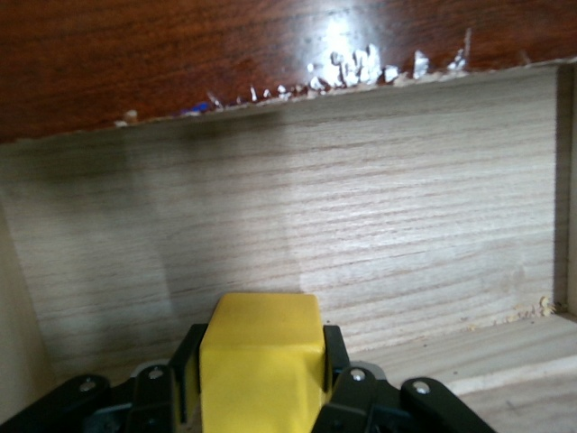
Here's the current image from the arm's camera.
The 3D distance between the point at (62, 398) and the pale drawer floor located at (379, 244) comes to 15.2 cm.
Comparing how far the yellow block located at (262, 365) and the point at (334, 417) are from the camera, the nearer is the point at (334, 417).
Depth-wise, of the pale drawer floor located at (379, 244) and the point at (151, 401), the nearer is the point at (151, 401).
Of the point at (104, 207) and the point at (62, 398), the one sitting further away is the point at (104, 207).
The point at (383, 271) is more remote from the camera than the point at (335, 78) by 10.5 cm.
The depth of the point at (444, 49) is 9.2 cm.
The segment joining the yellow block located at (262, 365) and the point at (383, 271) has a length of 9.1 cm.
